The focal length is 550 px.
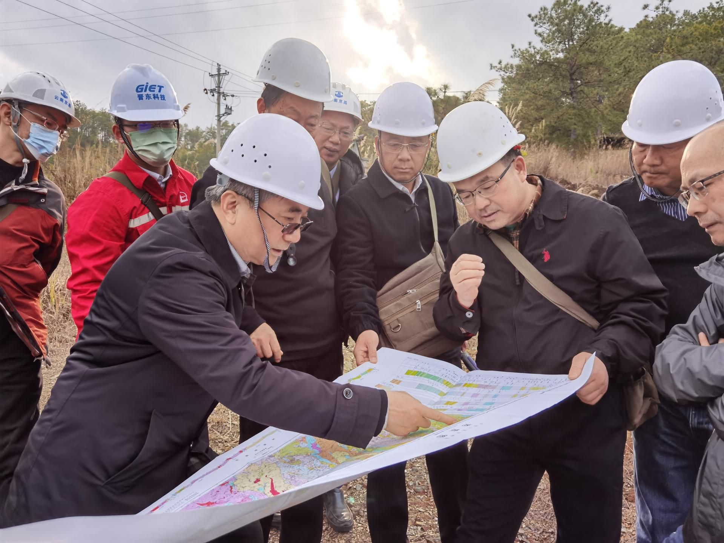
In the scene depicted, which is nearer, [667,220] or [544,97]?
[667,220]

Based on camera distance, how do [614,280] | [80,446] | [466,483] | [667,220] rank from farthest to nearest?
1. [466,483]
2. [667,220]
3. [614,280]
4. [80,446]

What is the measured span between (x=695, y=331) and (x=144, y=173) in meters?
2.56

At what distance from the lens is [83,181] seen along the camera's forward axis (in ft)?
29.7

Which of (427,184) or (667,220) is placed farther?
(427,184)

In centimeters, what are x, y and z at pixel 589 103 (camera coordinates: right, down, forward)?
(1137, -843, 2734)

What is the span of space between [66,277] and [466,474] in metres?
6.68

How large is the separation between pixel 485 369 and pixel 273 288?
3.36 ft

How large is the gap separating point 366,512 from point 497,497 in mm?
1625

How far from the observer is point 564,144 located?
27516mm

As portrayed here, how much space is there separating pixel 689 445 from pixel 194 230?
2187 mm

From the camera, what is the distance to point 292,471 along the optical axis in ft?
5.00

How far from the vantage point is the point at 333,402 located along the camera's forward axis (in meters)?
1.54

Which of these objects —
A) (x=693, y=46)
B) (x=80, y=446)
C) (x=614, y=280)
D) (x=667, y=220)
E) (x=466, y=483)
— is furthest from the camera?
(x=693, y=46)

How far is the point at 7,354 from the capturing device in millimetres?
2852

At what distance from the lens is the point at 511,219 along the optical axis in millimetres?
2086

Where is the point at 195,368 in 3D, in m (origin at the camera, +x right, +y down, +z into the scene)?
(-0.45, 0.26, 1.48)

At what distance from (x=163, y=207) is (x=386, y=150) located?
1.22 meters

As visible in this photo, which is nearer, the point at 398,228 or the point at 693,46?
the point at 398,228

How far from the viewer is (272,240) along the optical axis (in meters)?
1.76

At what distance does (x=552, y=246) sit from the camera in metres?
2.00

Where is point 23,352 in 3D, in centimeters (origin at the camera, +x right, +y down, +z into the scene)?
(-180, 43, 290)

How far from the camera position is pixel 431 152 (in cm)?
823
